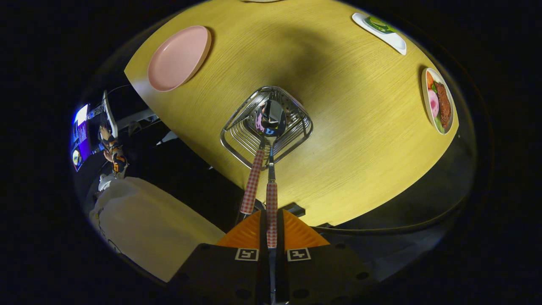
- Is the camera closer to the fork at pixel (x=252, y=182) than to the round wooden table at pixel (x=360, y=140)?
- yes
- Okay, the spot at (x=366, y=156) versus the spot at (x=360, y=199): which one's closer to the camera?
- the spot at (x=366, y=156)
- The spot at (x=332, y=181) is how far from the camera?
- 290 millimeters
- Given the spot at (x=302, y=247) and the spot at (x=289, y=191), return the one closer to the camera.
- the spot at (x=302, y=247)
- Along the viewing direction, how far away is the spot at (x=230, y=167)?
- 309 millimeters
- Guess how far the spot at (x=238, y=107) is from the lens.
- 230 millimeters
